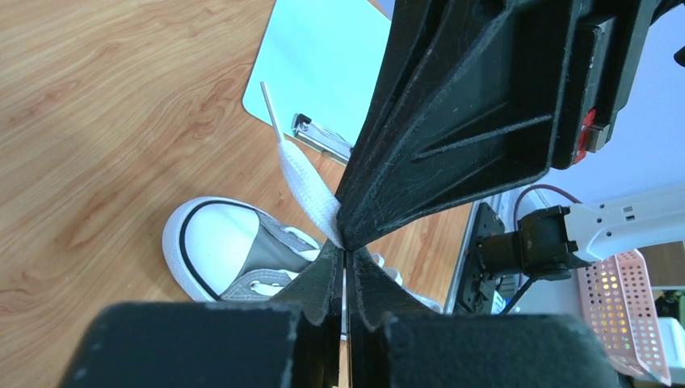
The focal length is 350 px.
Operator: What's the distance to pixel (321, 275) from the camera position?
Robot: Pixel (321, 275) sits about 9.6cm away.
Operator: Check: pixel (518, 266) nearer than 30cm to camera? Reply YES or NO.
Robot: NO
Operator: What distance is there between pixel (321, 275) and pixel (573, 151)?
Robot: Looks like 9.7cm.
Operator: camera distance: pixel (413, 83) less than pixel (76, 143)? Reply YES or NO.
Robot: YES
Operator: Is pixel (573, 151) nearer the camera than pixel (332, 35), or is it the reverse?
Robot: Pixel (573, 151) is closest.
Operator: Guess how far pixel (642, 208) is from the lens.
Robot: I'd estimate 37.8cm.
